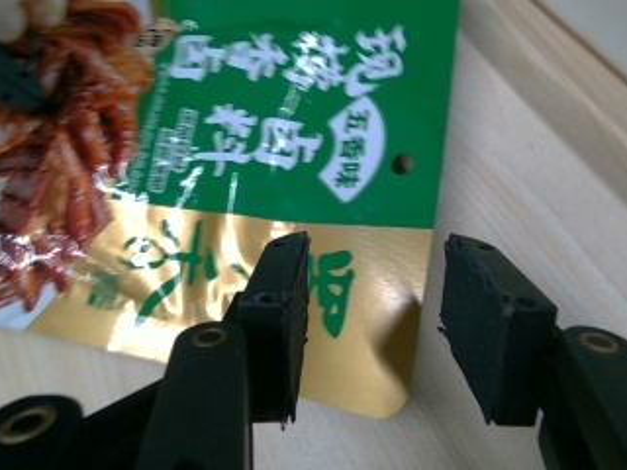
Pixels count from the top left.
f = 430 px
what's the real distance the food packet near x=312, y=108 to the spot at pixel x=26, y=79
[centimetres] Reply in plain English.

Going straight from the food packet near x=312, y=108 to the spot at pixel x=26, y=79 covers 13.8 centimetres.

How far into the scene is the spot at pixel x=26, y=79, counting from the camera (centimetres)? Reply in plain English.

The spot at pixel x=26, y=79 lies at roughly 20.1 centimetres from the camera.

The spot at pixel x=2, y=42 and the spot at pixel x=522, y=104: which of them is farther from the lens? Reply in plain English.

Depth comparison of the spot at pixel x=2, y=42 and the spot at pixel x=522, y=104: the farther is the spot at pixel x=2, y=42.

Compute the depth of the spot at pixel x=192, y=126 in camera coordinates. [centimetres] Reply in plain English.

Measured from the camera, the spot at pixel x=192, y=126 is 17.7 centimetres away.

what depth is the food packet near x=312, y=108 at
[centimetres] Reply in plain English.

Along the camera's viewing axis, the food packet near x=312, y=108 is 16.5 centimetres out.

Along the viewing direction, how far away is the spot at pixel x=228, y=241 (centimetres)? Reply in plain English.

Along the camera's viewing axis, the spot at pixel x=228, y=241 is 16.3 centimetres out.

Estimate the camera's range to the spot at pixel x=467, y=214. [centimetres] Reply in plain English.

The image puts the spot at pixel x=467, y=214 at a depth of 14.9 centimetres.

